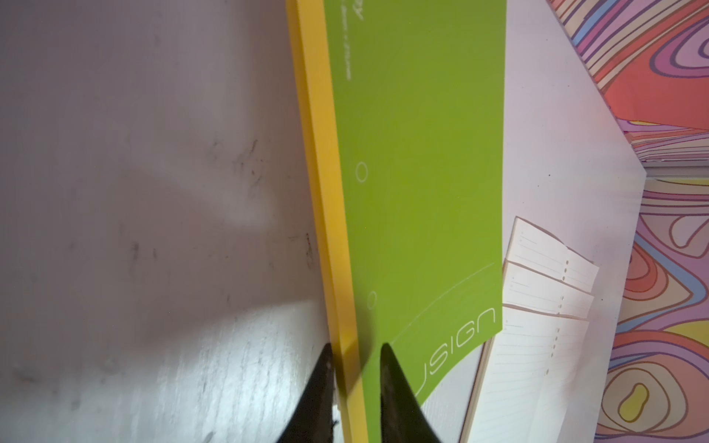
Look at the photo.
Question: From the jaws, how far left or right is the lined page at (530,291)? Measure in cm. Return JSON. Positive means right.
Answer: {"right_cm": 17.9}

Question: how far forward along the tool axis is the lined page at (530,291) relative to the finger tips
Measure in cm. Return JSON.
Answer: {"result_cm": 13.3}

